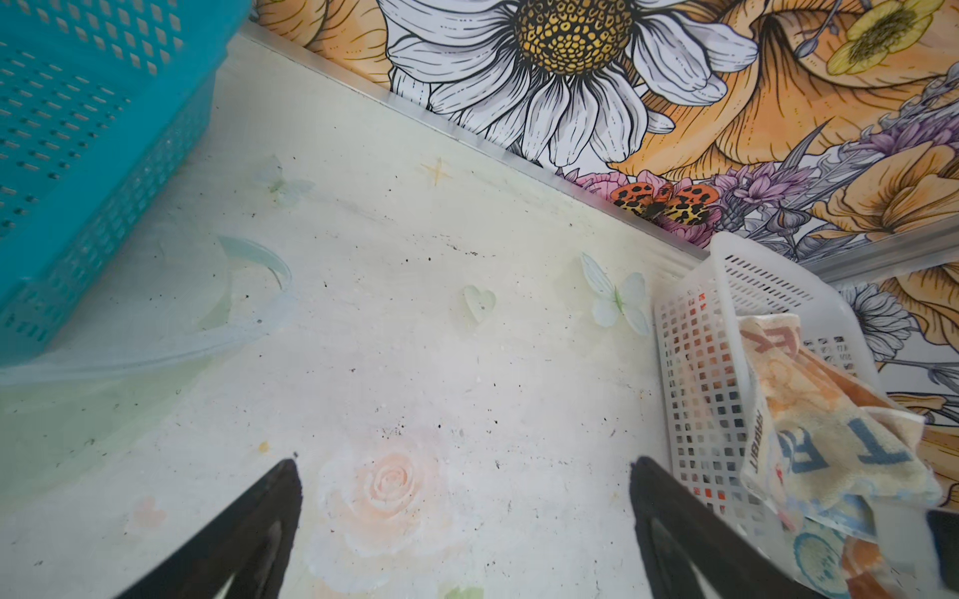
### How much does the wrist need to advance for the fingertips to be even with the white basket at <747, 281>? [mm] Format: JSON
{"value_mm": 288}

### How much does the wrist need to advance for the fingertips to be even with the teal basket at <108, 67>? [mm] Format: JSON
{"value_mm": 228}

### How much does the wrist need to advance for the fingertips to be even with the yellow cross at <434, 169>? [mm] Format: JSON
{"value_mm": 305}

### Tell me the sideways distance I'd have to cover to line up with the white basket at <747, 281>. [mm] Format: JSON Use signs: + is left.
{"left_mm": -330}

